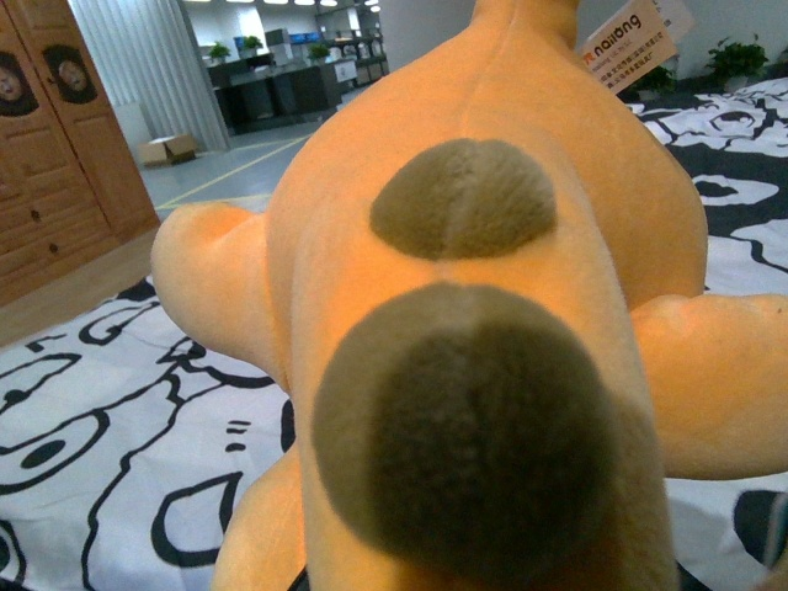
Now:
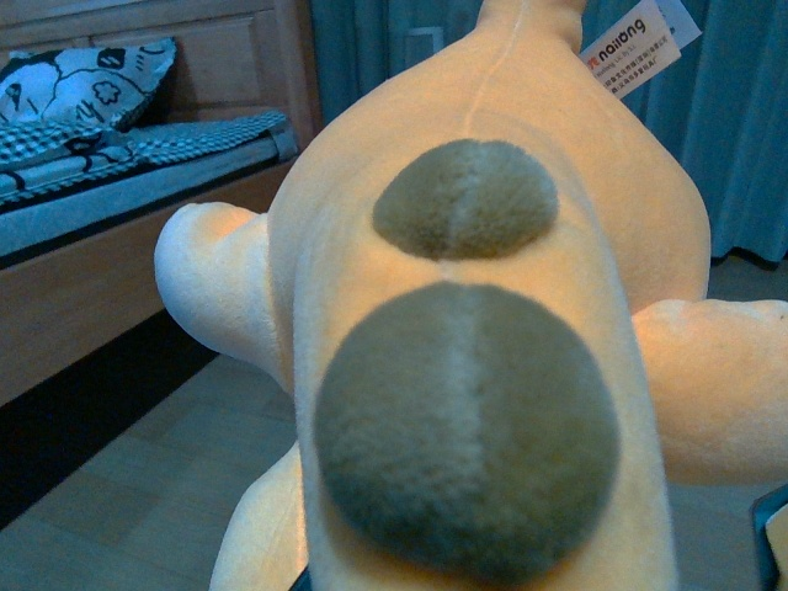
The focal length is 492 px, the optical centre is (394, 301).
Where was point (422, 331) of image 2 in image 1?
moved
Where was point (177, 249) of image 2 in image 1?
moved
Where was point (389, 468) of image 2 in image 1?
moved
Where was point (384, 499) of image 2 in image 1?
moved
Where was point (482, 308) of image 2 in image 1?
moved
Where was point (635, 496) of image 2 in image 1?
moved
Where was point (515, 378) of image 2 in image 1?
moved
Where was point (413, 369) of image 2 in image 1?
moved
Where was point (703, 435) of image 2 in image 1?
moved
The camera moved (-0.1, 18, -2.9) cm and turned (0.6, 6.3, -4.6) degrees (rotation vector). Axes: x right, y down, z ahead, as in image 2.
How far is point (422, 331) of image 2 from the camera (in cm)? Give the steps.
Same point in image 1: it moved, so can't triangulate
Depth ≈ 7.2 cm
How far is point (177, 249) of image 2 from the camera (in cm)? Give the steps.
Same point in image 1: it moved, so can't triangulate
Depth ≈ 13.5 cm
